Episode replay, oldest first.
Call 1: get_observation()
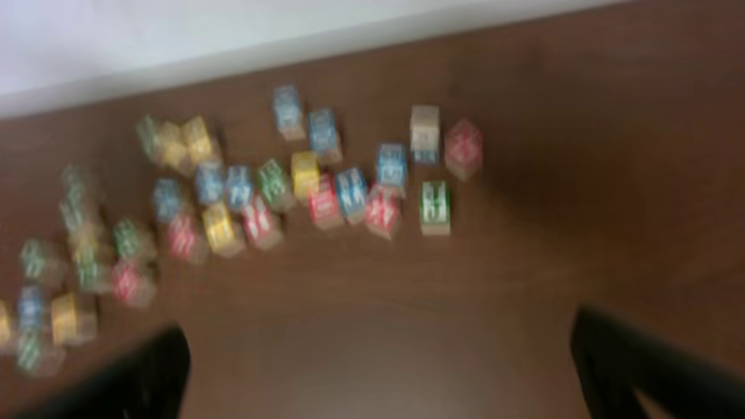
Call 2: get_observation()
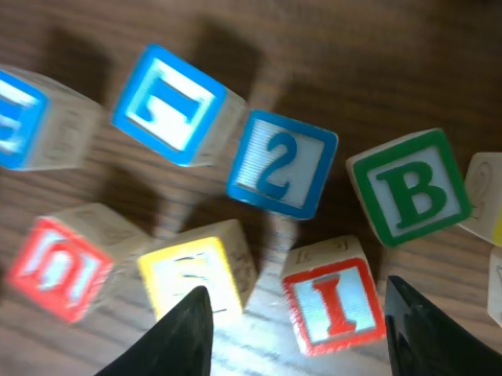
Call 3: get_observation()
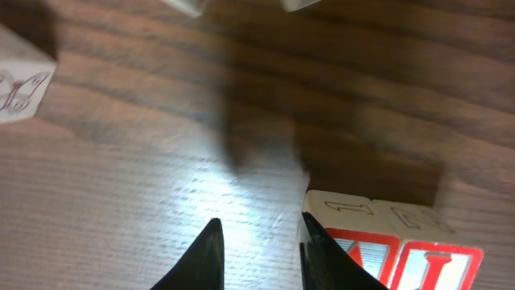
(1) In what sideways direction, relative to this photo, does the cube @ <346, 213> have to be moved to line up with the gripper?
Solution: left
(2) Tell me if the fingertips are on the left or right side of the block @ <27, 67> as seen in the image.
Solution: right
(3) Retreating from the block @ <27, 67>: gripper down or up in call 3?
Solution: down
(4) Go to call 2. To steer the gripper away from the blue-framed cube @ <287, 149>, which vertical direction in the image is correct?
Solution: down
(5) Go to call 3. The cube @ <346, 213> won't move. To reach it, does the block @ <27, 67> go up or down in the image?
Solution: down
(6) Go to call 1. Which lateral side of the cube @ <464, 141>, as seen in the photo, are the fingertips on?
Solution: left
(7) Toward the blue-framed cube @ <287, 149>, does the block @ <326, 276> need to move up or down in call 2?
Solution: up
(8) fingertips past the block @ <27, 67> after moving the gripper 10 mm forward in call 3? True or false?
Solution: false
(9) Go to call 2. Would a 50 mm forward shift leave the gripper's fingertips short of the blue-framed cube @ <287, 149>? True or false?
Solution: false
